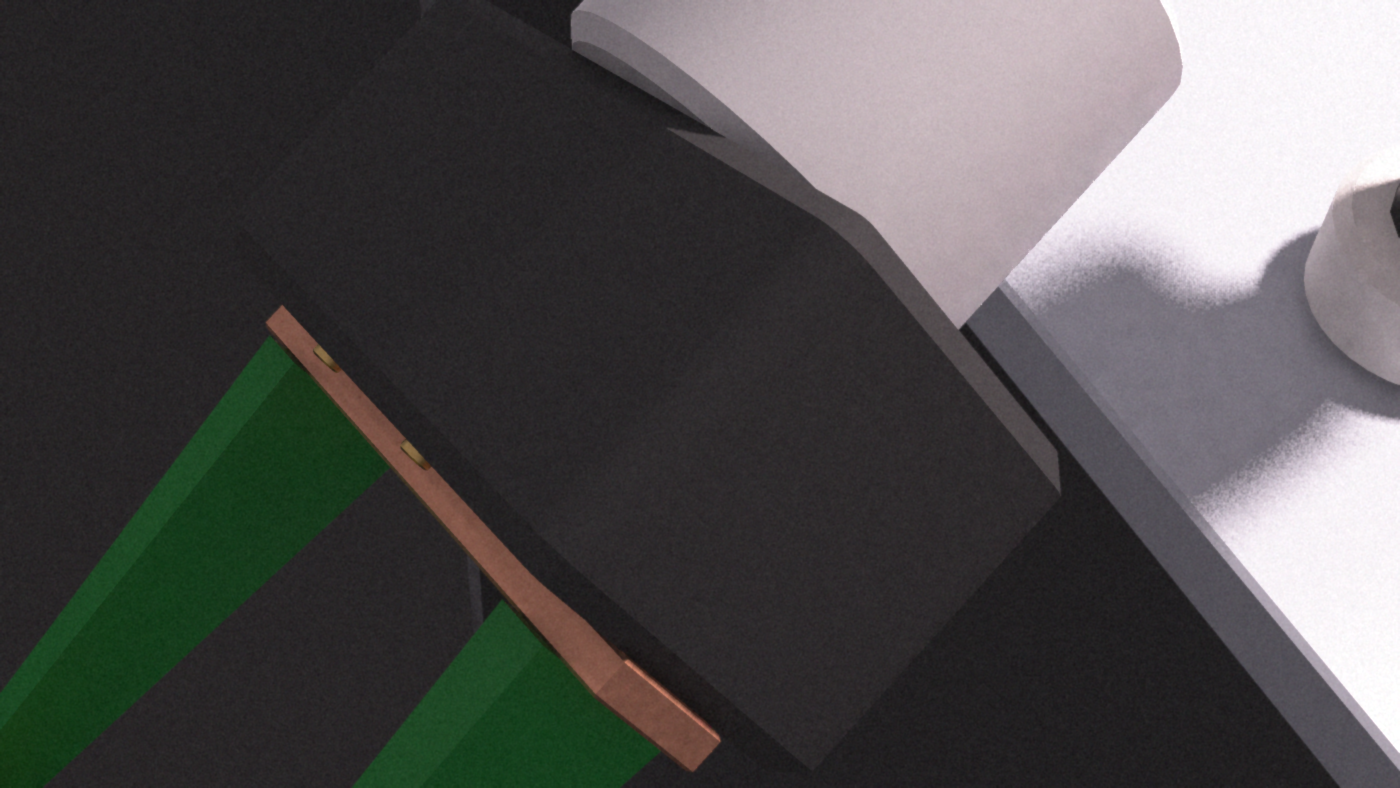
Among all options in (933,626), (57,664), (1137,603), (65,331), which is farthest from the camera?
(65,331)

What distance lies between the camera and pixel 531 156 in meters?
0.274

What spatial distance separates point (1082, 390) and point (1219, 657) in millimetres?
929

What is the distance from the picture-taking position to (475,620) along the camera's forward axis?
4.497ft

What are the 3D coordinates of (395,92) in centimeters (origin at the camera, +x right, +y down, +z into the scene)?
(-4.7, -4.6, 30.8)

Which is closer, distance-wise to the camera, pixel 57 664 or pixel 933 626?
pixel 933 626

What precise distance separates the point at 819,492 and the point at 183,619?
5.06 inches

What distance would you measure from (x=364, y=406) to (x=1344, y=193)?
0.338m

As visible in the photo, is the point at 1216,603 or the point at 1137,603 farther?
the point at 1137,603

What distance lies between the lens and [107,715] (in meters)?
0.320

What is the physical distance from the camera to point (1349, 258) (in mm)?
532

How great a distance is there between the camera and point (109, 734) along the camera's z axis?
4.390ft

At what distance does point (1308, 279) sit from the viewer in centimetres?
55.8

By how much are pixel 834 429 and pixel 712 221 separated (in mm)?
29

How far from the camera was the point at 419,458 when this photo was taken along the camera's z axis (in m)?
0.260

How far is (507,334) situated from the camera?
253 mm

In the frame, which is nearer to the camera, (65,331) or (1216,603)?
(1216,603)

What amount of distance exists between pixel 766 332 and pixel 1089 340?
33.9cm

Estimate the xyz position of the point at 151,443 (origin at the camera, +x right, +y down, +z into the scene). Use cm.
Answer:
(-40.7, 3.7, 148.4)

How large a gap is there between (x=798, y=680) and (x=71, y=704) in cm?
13.0

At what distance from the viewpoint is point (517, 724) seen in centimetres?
24.4

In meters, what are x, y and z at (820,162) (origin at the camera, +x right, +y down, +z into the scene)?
(0.016, -0.030, 0.257)

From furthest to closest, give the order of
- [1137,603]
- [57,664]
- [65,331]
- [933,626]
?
[65,331] > [1137,603] > [57,664] > [933,626]
